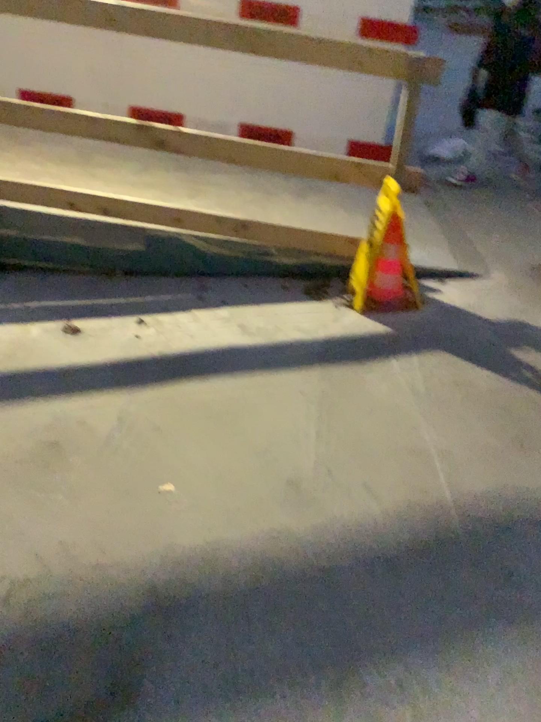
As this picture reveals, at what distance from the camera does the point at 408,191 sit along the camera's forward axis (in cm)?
428

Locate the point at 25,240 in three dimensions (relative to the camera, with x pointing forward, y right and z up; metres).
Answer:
(3.48, -1.43, 0.66)

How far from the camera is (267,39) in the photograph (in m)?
2.82

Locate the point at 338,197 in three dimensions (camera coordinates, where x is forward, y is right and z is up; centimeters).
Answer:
(419, 48, 110)

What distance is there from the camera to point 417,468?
79.9 inches

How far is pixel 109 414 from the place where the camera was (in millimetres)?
2350

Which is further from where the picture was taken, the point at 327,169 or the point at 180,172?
the point at 180,172

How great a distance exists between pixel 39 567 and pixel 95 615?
0.25 metres

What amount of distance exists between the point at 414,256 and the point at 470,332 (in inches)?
34.9

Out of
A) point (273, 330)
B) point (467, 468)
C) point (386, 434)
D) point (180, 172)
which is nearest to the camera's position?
point (467, 468)

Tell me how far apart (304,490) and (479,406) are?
2.80ft

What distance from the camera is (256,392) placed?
8.02 ft

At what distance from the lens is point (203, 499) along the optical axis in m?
1.93

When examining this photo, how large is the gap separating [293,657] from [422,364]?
1.46 metres

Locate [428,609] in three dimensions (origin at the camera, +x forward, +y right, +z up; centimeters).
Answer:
(157, 42, -67)

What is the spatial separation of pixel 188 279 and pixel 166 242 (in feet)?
0.87

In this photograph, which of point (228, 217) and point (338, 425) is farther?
point (228, 217)

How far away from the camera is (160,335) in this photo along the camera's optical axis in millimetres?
2857

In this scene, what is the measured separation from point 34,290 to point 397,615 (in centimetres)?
263

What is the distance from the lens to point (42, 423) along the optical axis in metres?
2.31

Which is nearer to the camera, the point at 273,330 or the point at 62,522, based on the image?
the point at 62,522

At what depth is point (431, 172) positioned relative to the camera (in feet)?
15.1

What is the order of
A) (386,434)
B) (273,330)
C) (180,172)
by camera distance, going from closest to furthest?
(386,434), (273,330), (180,172)
